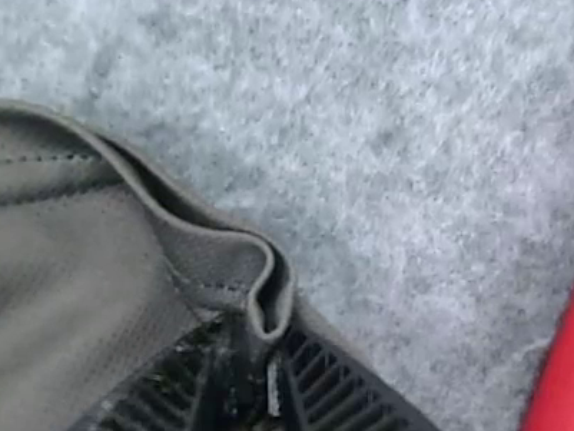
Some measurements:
What distance separates the point at (506, 297) from the camera in inches? Number only.
5.3
Can you tell if the point at (548, 156) is more than 3 in away from the camera? (Y/N)
Y.
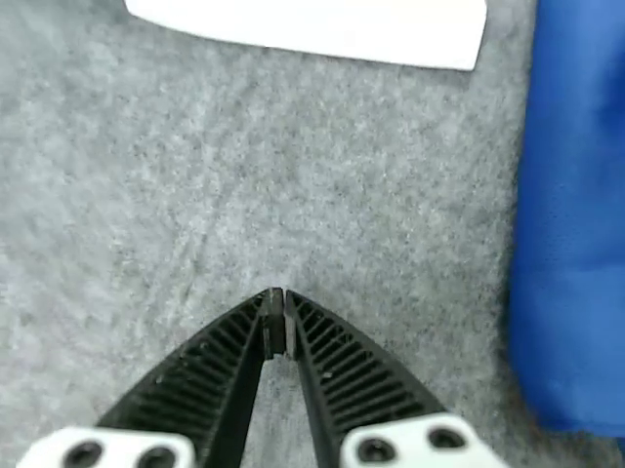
What distance separates the point at (304, 320) from the camera in inches? Number only.
4.5
Can you tell if the point at (296, 402) is more than 10 in away from the camera? (Y/N)
N.
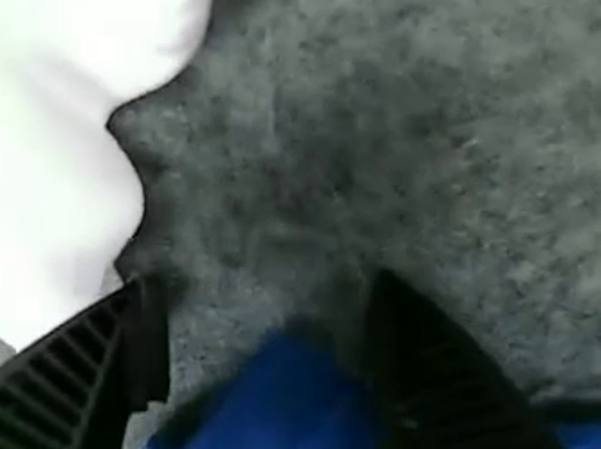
What distance separates the point at (443, 303) from the camera in inches? Number only.
5.5
Can you tell if the point at (578, 38) is more than 2 in away from the camera? (Y/N)
Y.
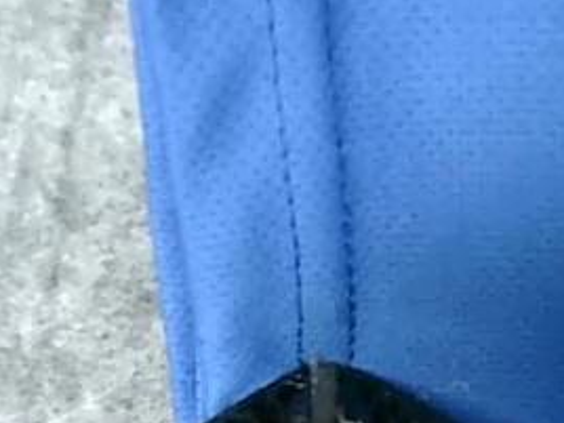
What distance separates the point at (476, 352) from the camera in inches? Number only.
4.5
Can you tell if the point at (474, 179) is more than 2 in away from the camera? (Y/N)
Y.
